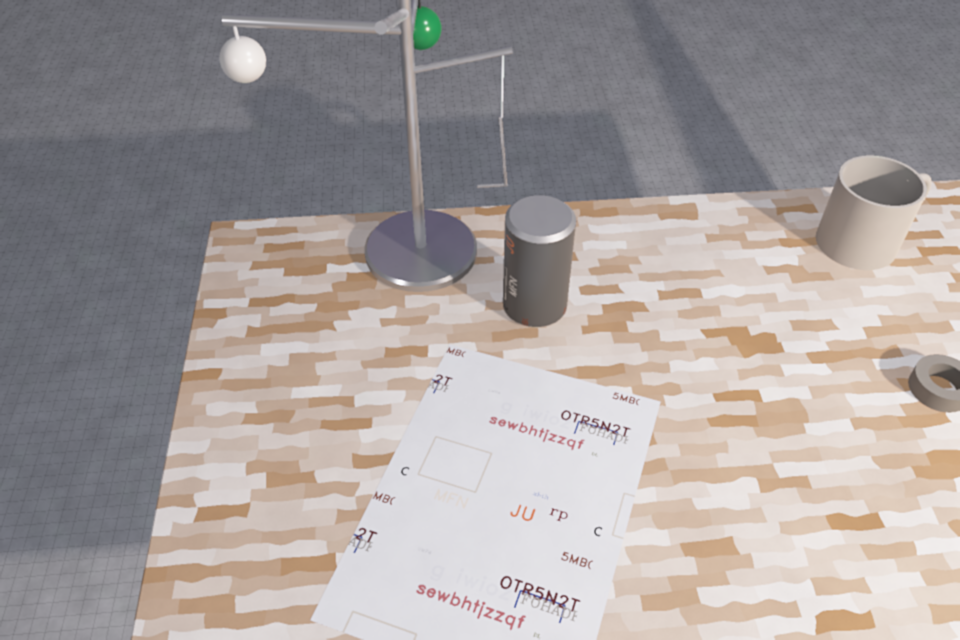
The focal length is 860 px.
What is the depth separation between the ball at (242,59) and the mug at (864,222), the farther of the two (cm)? Answer in JSON.
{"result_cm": 12.8}
depth from camera for the spot at pixel (455,13)
Report lengths in cm. Answer in JSON.
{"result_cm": 284.4}
Of the two, the spot at pixel (74,73) and the can at (537,260), which is closest to the camera? Answer in JSON.
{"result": "can at (537,260)"}
Estimate depth: the spot at pixel (954,555). Report lengths in cm. Answer in JSON.
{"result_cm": 69.5}
Is the spot at pixel (930,496) at a shallower depth than the spot at pixel (214,197)? Answer in JSON.
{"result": true}
How far off is the spot at pixel (619,533) from whoever took this picture (cm)? Answer in JSON.
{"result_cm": 70.9}
